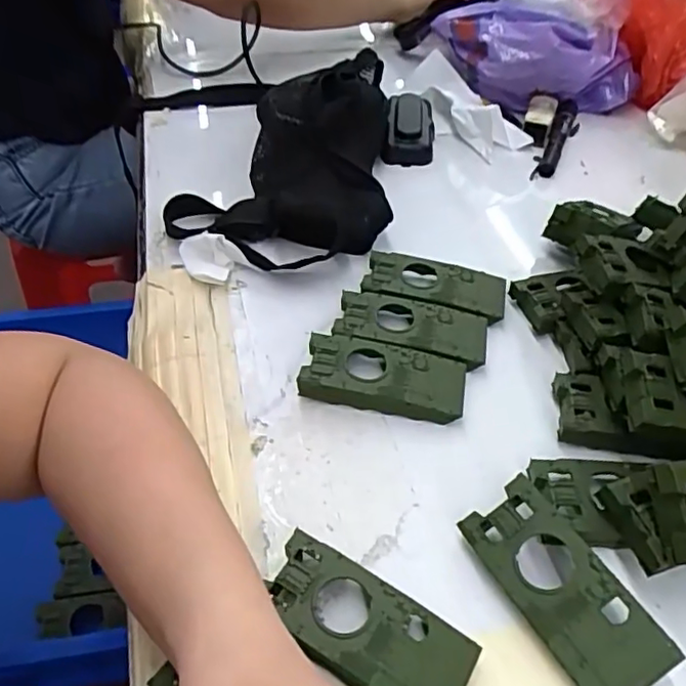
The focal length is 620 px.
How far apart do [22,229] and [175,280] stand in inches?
21.55

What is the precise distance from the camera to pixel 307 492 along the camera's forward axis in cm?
35.7

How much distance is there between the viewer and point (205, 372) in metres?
0.409

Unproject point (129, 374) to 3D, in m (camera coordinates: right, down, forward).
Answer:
(-0.117, 0.017, 0.339)

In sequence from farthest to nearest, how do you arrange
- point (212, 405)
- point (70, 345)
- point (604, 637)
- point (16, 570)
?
point (16, 570) > point (212, 405) > point (70, 345) > point (604, 637)

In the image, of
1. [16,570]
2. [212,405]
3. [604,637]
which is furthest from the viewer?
[16,570]

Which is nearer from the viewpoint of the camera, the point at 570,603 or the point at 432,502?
the point at 570,603

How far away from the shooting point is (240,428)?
38.6 cm

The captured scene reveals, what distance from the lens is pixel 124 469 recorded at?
275 millimetres

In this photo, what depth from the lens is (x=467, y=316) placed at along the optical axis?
0.440 m

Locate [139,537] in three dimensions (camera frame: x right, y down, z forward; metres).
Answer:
(-0.082, 0.078, 0.249)

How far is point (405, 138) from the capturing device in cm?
58.9

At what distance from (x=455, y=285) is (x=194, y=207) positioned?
228 mm

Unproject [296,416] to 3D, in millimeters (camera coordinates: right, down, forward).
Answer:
(-30, 47, 396)

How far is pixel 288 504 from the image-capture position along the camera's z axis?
1.153 feet

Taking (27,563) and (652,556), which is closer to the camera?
(652,556)

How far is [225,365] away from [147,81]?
42.5 cm

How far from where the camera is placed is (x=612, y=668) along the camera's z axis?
0.918ft

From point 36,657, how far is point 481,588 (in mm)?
321

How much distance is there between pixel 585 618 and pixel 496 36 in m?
0.556

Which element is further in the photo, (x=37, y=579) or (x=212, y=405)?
(x=37, y=579)

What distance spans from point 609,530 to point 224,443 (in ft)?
0.731

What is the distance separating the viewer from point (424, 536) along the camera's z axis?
0.343 meters
